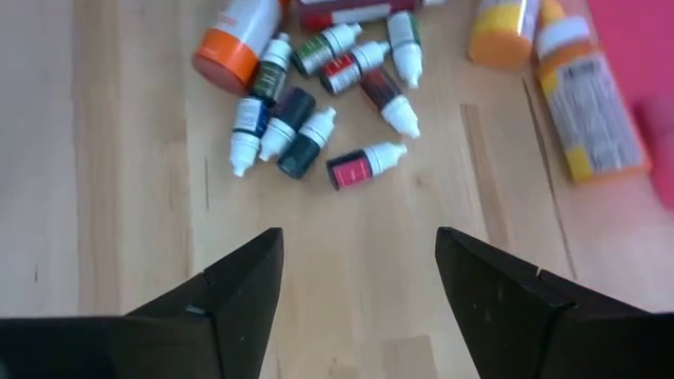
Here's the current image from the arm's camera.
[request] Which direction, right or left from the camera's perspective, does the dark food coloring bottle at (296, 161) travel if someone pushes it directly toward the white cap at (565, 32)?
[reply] right
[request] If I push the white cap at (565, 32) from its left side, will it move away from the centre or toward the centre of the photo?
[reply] away from the centre
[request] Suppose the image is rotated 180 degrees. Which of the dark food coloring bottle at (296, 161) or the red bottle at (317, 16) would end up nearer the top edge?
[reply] the dark food coloring bottle
